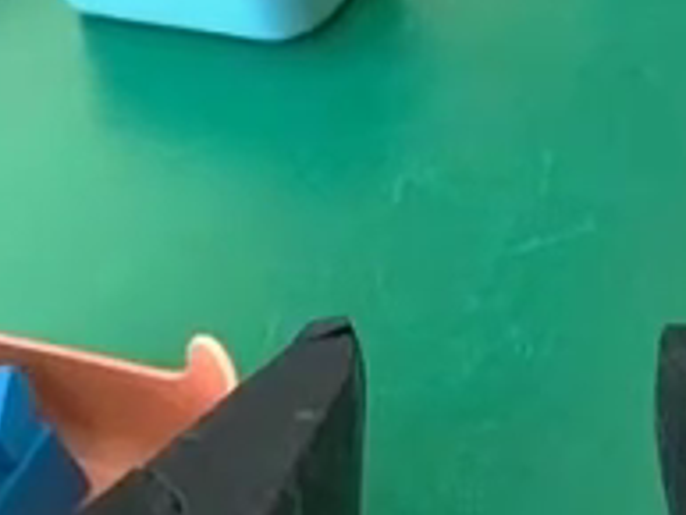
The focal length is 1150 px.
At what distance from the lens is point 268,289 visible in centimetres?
37.9

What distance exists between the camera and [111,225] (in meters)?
0.42

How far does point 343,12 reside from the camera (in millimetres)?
474

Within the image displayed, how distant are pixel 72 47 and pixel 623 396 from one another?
295mm

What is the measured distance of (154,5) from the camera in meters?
0.48

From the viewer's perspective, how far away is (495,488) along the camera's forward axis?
31.2 centimetres

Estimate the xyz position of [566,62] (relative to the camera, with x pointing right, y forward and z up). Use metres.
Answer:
(0.083, 0.421, 0.073)

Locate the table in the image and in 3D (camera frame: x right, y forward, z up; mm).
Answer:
(485,481), at (39, 313, -60)

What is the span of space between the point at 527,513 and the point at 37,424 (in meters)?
0.13

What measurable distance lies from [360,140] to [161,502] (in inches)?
13.83

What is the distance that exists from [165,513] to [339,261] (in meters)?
0.31

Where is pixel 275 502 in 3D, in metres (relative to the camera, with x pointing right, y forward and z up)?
(-0.004, 0.072, -0.015)

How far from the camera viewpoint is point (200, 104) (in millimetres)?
455

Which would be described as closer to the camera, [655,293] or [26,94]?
[655,293]

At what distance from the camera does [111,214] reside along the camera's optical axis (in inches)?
16.62

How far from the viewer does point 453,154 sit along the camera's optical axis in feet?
1.32

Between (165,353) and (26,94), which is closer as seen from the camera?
(165,353)
